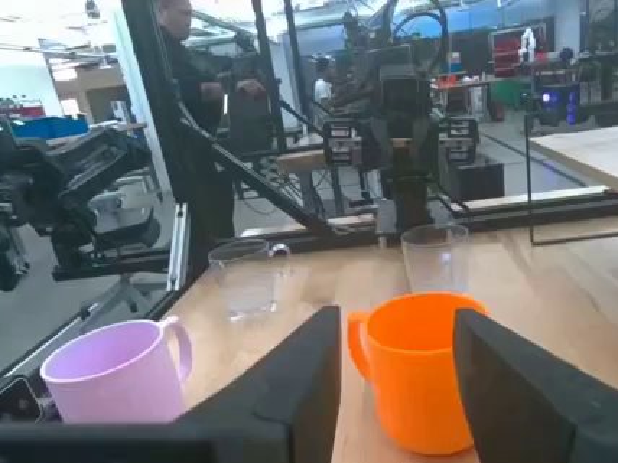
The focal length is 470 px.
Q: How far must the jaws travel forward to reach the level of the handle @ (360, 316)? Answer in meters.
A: 0.219 m
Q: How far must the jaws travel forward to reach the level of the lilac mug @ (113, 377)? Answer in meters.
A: 0.169 m
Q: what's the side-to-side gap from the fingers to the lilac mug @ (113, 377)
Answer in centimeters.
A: 17.5 cm left
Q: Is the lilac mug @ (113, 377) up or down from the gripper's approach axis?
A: down
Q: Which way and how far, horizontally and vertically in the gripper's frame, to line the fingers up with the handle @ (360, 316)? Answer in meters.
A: 0.010 m left and 0.109 m down
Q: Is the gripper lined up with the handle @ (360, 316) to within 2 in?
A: no
